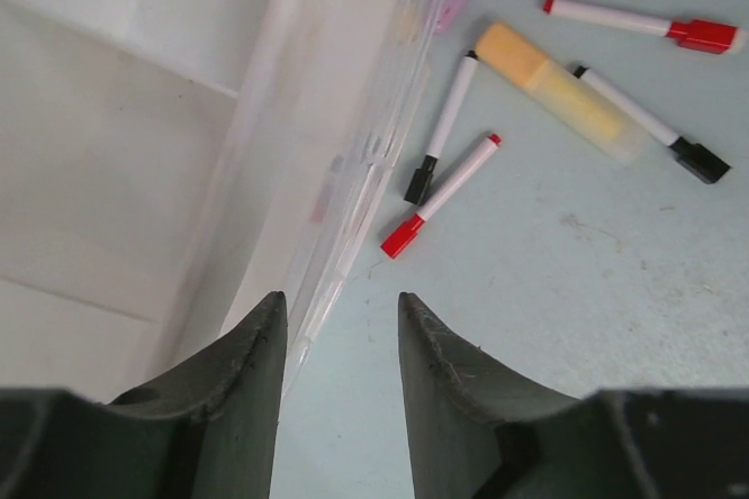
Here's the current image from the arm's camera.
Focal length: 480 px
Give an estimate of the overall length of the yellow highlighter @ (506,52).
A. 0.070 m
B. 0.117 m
B. 0.117 m

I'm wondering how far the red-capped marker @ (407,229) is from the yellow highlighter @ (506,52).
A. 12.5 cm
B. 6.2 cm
A. 12.5 cm

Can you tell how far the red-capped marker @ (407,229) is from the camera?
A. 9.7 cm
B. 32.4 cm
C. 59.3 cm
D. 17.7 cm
B. 32.4 cm

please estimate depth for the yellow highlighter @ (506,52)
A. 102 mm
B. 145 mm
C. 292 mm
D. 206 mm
C. 292 mm

